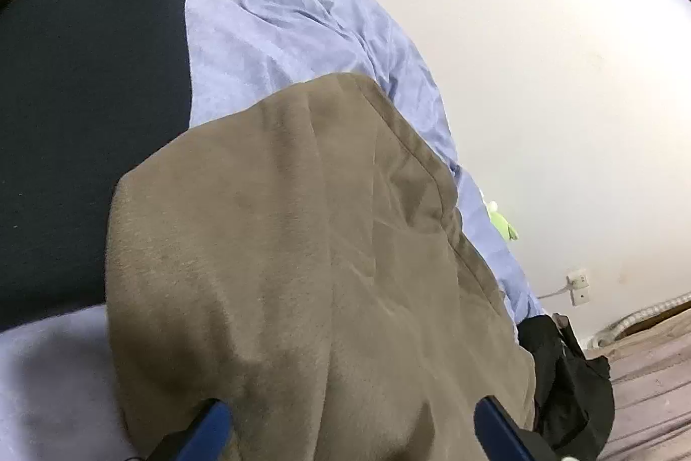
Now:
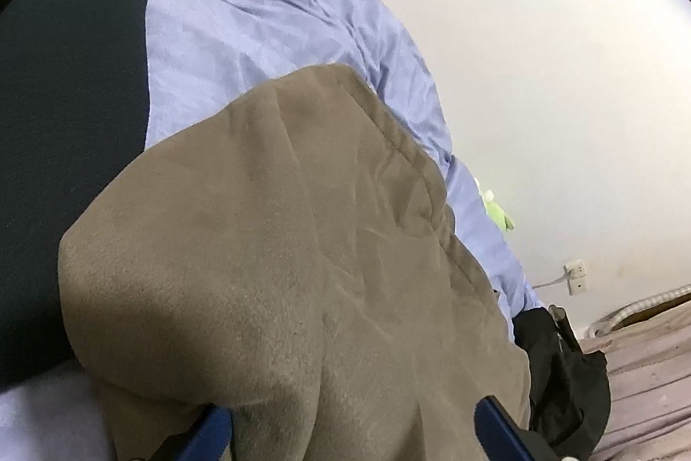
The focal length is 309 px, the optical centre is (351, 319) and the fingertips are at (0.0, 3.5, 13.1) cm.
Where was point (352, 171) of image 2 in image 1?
[370, 168]
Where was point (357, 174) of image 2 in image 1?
[374, 171]
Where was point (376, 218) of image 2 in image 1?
[389, 212]
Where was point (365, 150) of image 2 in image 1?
[379, 152]
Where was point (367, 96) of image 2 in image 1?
[385, 104]
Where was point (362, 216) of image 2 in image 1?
[376, 208]
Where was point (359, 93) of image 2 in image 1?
[378, 100]
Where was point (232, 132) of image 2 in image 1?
[265, 128]
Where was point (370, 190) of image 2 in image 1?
[384, 187]
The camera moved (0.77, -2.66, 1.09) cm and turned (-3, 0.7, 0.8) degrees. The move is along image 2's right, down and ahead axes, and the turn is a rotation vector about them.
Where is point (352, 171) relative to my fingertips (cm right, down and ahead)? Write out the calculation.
Match in image 1: (370, 168)
Lens distortion: too large to triangulate
Depth by eye ≈ 19.8 cm
Right of the camera ≈ 0.1 cm
Down from the camera ≈ -10.2 cm
Offset = (right, down, depth) − fingertips = (0.1, -10.2, 19.8) − (0.0, 3.5, 13.1) = (0.1, -13.7, 6.7) cm
Would closing now pinch that exact spot? no
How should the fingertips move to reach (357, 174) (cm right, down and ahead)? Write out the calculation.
Match in image 1: (374, 171)
Lens distortion: too large to triangulate
Depth by eye ≈ 20.7 cm
Right of the camera ≈ 0.4 cm
Down from the camera ≈ -10.4 cm
Offset = (right, down, depth) − fingertips = (0.4, -10.4, 20.7) − (0.0, 3.5, 13.1) = (0.4, -13.9, 7.6) cm
Would closing now pinch that exact spot? no
